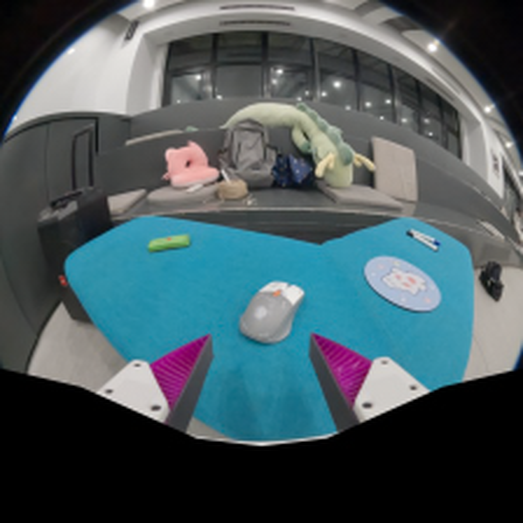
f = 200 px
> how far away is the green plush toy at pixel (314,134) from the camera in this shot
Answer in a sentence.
The camera sees the green plush toy at pixel (314,134) at a depth of 1.028 m.
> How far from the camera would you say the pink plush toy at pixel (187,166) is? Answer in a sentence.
Measured from the camera, the pink plush toy at pixel (187,166) is 1.122 m away.
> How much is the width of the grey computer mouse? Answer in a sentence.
A gripper closing on the grey computer mouse needs an opening of about 0.062 m.
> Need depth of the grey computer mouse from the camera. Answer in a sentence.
The grey computer mouse has a depth from the camera of 0.256 m.
